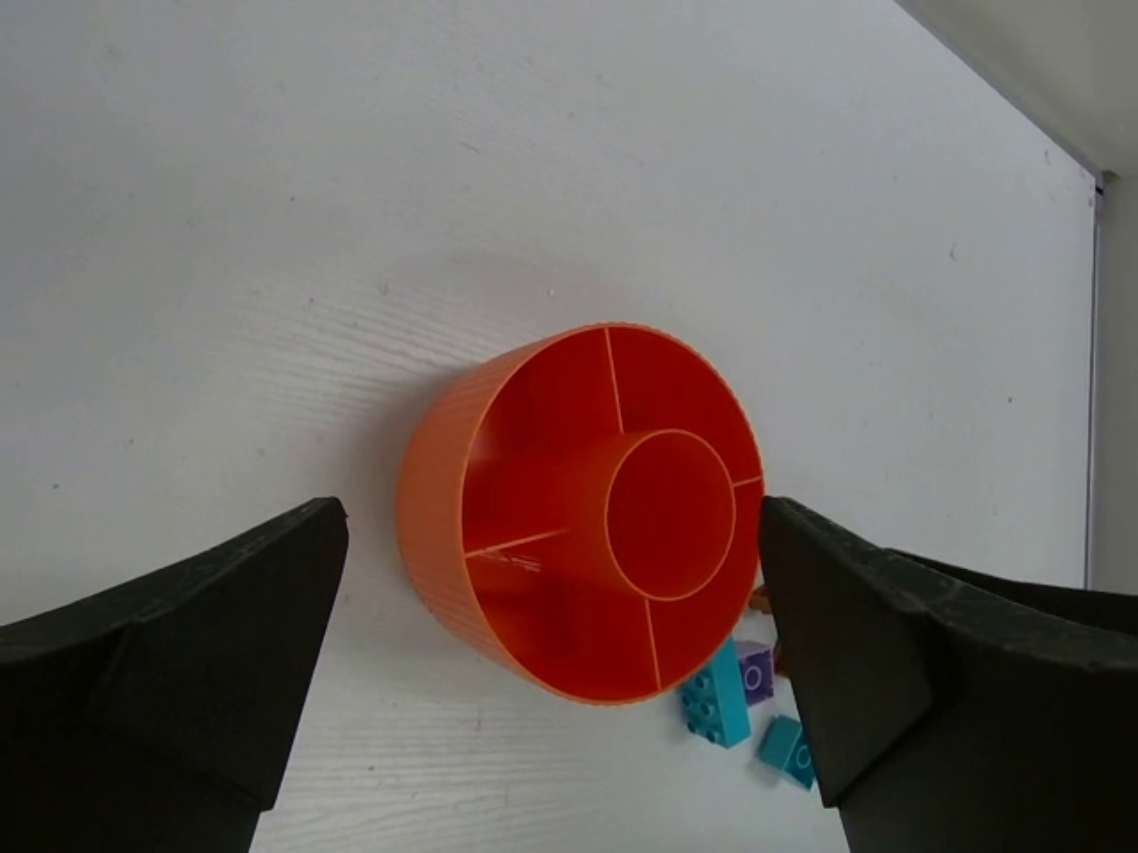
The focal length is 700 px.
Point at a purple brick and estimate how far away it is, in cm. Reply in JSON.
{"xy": [756, 658], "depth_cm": 40.7}
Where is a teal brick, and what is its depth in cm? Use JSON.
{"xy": [713, 697], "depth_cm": 37.8}
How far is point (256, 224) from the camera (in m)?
0.289
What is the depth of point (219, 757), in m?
0.099
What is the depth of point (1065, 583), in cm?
66.4
